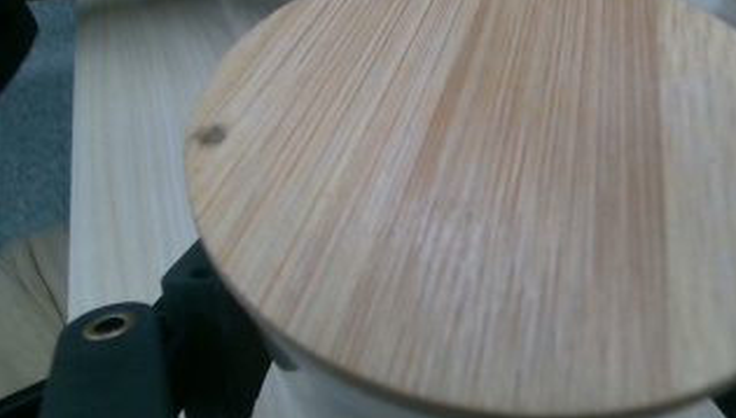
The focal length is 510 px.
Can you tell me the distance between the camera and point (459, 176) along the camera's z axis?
0.062 metres

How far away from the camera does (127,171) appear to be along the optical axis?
190 mm

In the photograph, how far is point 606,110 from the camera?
0.219 ft

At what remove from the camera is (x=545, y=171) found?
61 mm

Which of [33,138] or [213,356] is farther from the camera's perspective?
[33,138]

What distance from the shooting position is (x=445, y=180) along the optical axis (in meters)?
0.062

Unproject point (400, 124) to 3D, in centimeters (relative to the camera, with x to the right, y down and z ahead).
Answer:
(0.5, -1.1, 6.8)

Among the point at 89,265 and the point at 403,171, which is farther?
the point at 89,265

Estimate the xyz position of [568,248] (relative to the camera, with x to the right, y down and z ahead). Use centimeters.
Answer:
(2.2, 0.4, 5.4)

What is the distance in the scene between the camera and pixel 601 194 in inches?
2.30

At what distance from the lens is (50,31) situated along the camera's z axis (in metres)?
1.456

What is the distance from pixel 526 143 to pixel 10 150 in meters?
1.362

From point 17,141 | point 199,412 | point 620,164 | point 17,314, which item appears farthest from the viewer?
point 17,141

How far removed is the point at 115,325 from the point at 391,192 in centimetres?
4.6

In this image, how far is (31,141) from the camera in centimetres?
118.2

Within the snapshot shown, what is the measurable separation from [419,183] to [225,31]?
0.702ft
